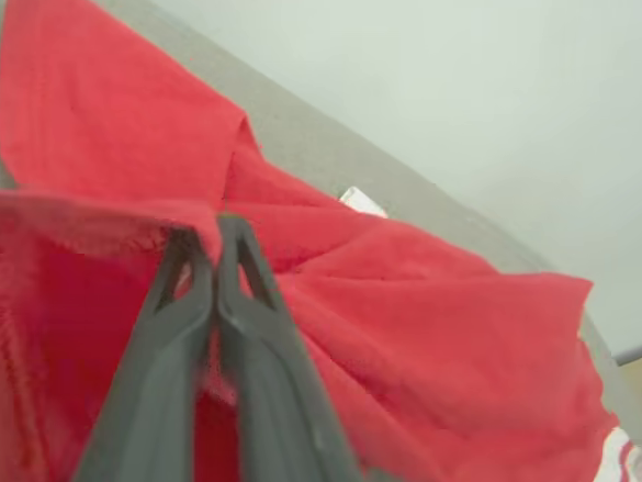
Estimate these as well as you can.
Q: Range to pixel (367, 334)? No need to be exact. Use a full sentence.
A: The depth of pixel (367, 334) is 20 centimetres.
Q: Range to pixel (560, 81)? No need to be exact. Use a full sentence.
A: The depth of pixel (560, 81) is 70 centimetres.
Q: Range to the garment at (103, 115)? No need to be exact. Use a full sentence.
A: The depth of the garment at (103, 115) is 20 centimetres.
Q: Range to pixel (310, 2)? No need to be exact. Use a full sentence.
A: The depth of pixel (310, 2) is 54 centimetres.
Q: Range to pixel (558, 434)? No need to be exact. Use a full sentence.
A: The depth of pixel (558, 434) is 28 centimetres.
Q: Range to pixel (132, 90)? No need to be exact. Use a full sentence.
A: The depth of pixel (132, 90) is 21 centimetres.
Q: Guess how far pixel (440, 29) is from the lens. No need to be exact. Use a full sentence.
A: Judging by eye, pixel (440, 29) is 60 centimetres from the camera.
